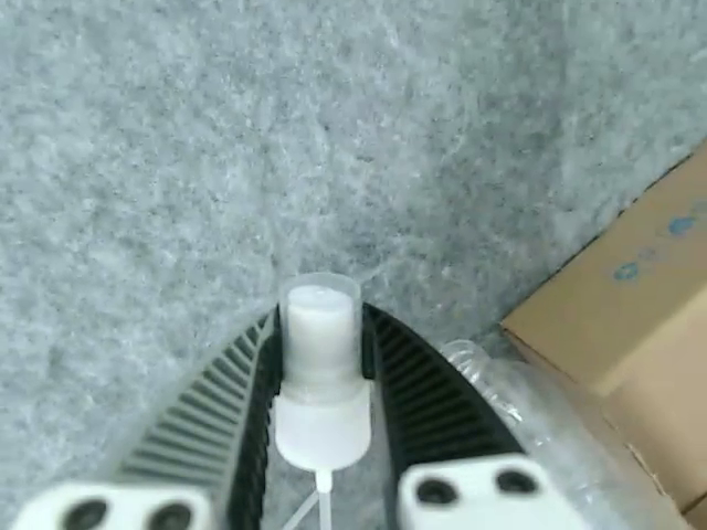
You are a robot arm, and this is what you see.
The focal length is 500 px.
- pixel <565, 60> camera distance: 16.4 cm
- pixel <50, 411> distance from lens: 16.6 cm
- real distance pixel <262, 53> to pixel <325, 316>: 8.4 cm
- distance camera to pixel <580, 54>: 16.5 cm
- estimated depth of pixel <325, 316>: 12.1 cm
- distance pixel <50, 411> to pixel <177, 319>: 5.2 cm
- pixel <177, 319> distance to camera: 16.6 cm
